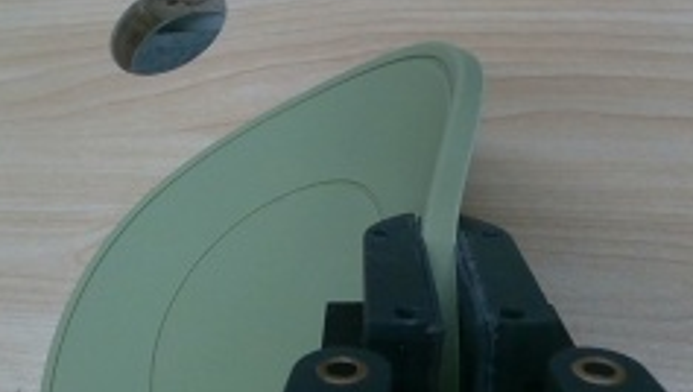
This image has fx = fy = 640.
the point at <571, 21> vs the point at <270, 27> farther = the point at <270, 27>
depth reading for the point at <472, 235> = 10.4 cm
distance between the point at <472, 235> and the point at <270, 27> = 16.4 cm
